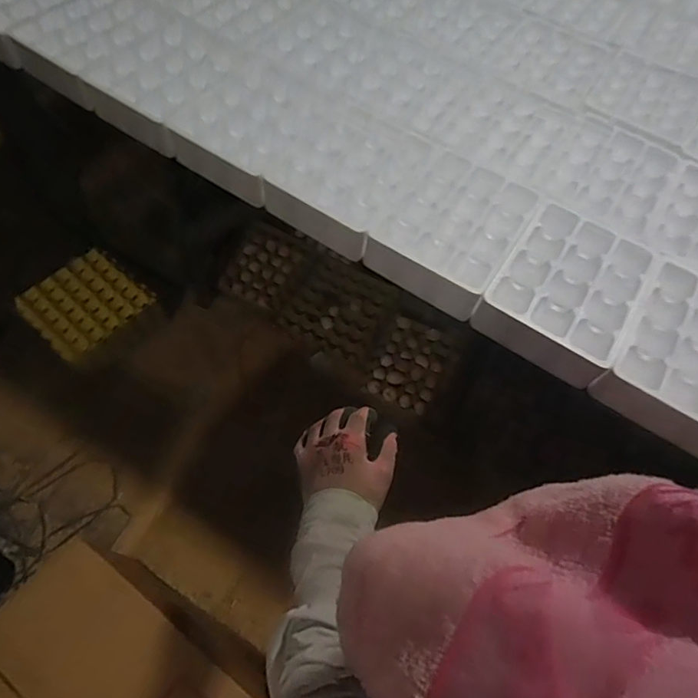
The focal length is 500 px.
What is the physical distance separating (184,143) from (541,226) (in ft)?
1.843

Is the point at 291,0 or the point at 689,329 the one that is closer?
the point at 689,329

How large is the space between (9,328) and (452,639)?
1.547 meters

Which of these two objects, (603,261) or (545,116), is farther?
(545,116)

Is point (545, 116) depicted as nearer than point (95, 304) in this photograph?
Yes

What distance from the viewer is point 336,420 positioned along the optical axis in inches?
18.82

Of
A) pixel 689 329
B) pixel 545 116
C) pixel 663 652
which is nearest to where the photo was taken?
pixel 663 652

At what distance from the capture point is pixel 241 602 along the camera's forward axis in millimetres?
1198

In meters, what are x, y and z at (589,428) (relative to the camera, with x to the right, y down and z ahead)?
(0.641, 0.212, 1.334)

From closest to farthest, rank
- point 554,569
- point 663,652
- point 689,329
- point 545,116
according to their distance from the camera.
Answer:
point 663,652, point 554,569, point 689,329, point 545,116

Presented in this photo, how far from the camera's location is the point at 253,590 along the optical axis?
1222mm

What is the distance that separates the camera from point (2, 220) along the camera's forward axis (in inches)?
55.03

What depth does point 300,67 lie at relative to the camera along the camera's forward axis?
913 mm

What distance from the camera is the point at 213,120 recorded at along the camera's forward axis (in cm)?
81.0

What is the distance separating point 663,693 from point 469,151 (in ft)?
2.708

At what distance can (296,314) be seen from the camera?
1577 mm

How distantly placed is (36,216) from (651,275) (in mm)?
1545

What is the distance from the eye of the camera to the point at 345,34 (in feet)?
3.169

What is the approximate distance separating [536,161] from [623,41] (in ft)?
1.468

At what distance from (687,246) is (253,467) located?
3.047ft

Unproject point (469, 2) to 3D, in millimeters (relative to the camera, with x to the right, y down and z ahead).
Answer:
(253, -731, 1043)

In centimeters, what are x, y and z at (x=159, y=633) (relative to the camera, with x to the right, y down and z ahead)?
(-23.8, 35.8, 62.1)

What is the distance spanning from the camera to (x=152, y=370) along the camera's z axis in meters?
1.398
